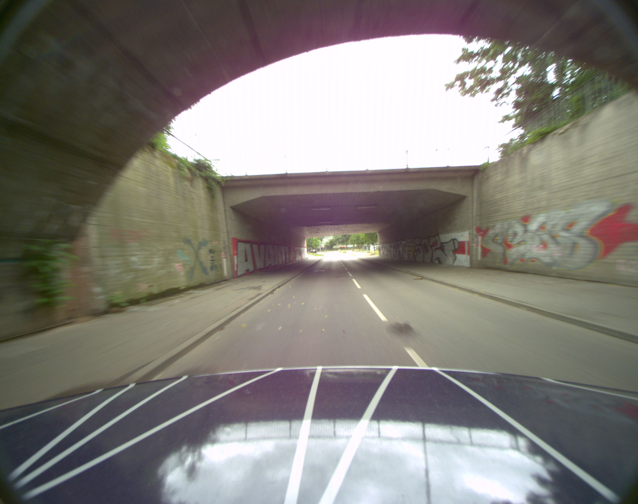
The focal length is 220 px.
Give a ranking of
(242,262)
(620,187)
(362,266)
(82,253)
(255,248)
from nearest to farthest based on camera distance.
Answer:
(82,253)
(620,187)
(242,262)
(255,248)
(362,266)

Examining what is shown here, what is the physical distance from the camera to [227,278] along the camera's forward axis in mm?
12603

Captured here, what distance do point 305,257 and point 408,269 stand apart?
101ft

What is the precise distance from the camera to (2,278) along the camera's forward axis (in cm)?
404

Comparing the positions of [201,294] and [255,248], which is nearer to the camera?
[201,294]

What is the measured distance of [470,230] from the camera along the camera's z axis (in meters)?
13.2

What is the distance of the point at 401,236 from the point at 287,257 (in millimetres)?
14102

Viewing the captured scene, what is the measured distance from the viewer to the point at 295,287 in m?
11.0

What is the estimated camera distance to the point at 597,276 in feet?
22.9

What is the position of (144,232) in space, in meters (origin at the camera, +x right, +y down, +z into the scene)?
(-5.83, -0.72, 7.43)

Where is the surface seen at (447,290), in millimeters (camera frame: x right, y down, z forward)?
(5046, 1398, 8852)

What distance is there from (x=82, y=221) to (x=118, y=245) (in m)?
1.83

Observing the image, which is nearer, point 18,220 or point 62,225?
point 18,220

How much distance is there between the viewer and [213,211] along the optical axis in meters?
11.9

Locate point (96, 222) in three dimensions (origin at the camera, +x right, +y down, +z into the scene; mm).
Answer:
(-5901, -834, 5908)

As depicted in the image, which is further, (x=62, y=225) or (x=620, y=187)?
(x=620, y=187)

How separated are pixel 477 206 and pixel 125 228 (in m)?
16.1

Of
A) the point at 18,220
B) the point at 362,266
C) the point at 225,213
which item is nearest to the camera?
the point at 18,220

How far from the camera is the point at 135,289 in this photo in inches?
270

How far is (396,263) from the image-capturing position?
22401 mm

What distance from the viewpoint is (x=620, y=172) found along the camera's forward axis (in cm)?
639

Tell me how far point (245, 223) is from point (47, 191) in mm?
11606

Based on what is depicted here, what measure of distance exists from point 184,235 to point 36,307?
5.34 m
